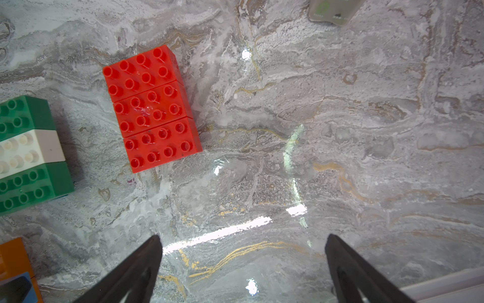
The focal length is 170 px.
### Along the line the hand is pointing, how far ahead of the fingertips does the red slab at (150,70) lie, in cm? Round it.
Approx. 11 cm.

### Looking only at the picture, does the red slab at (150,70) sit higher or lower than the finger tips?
Higher.

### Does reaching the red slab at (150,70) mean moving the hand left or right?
Left.

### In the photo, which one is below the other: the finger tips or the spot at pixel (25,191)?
The finger tips.

